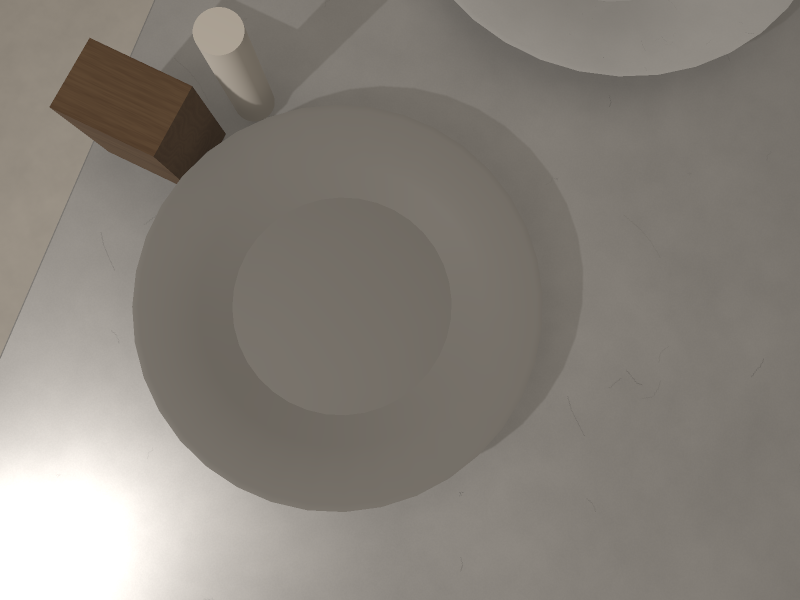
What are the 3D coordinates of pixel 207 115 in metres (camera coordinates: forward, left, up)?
(0.282, 0.099, 0.095)

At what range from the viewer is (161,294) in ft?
0.924

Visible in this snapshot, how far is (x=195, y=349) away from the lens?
11.23 inches

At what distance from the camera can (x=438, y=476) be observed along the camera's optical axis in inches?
10.69

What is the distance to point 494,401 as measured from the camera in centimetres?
27.9

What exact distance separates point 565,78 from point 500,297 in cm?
13.8

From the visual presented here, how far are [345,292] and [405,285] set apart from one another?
0.033m

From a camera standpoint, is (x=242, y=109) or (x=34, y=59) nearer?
(x=242, y=109)

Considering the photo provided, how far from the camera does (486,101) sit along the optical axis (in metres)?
0.317

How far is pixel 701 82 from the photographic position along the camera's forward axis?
1.057 ft

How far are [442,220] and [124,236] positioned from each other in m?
0.176

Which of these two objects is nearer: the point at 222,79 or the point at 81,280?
the point at 222,79

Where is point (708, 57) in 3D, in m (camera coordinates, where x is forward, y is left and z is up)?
(0.305, -0.171, 0.135)

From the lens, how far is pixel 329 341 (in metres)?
0.296

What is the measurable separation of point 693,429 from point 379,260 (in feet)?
0.641

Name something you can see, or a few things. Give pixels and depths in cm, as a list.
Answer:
- cylinder (234, 62): 25.2 cm
- block (137, 111): 25.4 cm

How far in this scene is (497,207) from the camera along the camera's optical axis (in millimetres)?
289

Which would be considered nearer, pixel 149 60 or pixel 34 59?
pixel 149 60
